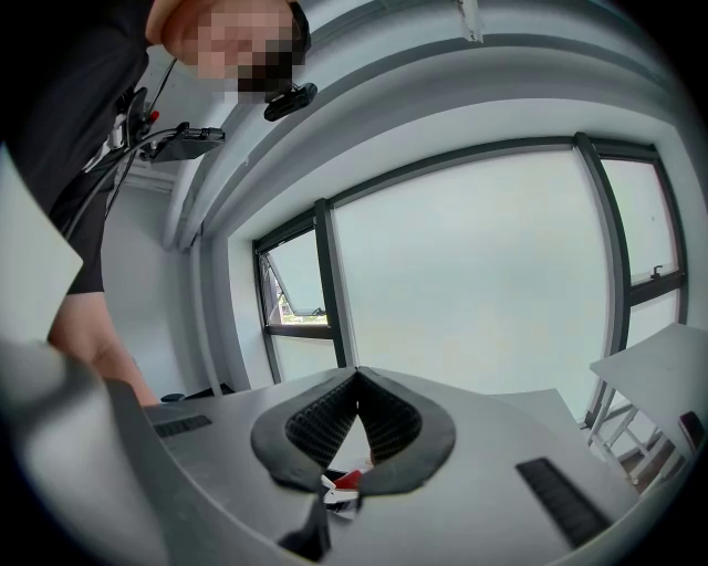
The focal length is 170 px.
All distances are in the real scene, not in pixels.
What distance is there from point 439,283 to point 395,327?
1.136 ft

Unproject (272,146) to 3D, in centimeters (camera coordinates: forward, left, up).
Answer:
(70.8, 46.6, 76.3)

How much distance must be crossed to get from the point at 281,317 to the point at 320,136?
1507 mm

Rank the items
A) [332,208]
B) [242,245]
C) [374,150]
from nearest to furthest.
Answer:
[374,150] → [332,208] → [242,245]

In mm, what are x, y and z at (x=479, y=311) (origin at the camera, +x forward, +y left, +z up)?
(705, -598, -131)

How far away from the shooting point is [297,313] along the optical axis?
5.274 feet

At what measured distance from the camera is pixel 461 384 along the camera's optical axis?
2.463 ft

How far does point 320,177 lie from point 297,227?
0.47 meters

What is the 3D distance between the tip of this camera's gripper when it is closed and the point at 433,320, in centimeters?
83.1

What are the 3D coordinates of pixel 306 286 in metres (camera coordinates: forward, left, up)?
(1.420, 0.437, -0.022)

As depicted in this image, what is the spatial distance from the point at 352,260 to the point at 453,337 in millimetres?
721

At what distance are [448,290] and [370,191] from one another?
705 millimetres

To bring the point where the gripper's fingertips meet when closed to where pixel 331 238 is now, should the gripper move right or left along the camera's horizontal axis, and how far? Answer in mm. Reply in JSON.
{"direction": "left", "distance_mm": 155}

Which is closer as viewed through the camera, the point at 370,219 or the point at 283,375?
the point at 370,219

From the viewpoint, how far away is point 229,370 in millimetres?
1496

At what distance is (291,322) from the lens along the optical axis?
5.176ft

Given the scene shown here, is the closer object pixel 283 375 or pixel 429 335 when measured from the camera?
pixel 429 335

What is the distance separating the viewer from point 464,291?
2.424 feet

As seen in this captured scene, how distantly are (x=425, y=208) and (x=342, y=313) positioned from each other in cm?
76.4

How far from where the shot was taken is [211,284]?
5.064 feet

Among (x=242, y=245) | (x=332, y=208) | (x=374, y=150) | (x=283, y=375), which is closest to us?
(x=374, y=150)

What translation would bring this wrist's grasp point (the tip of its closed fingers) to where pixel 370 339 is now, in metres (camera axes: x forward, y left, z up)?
(0.900, -0.087, -0.293)

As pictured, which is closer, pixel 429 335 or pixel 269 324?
pixel 429 335

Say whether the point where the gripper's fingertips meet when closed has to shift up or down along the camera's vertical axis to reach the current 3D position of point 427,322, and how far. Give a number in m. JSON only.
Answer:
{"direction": "down", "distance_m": 0.148}

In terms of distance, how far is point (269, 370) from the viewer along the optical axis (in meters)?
1.40

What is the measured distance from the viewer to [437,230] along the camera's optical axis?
779 mm

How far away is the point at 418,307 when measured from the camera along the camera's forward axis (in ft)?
2.80
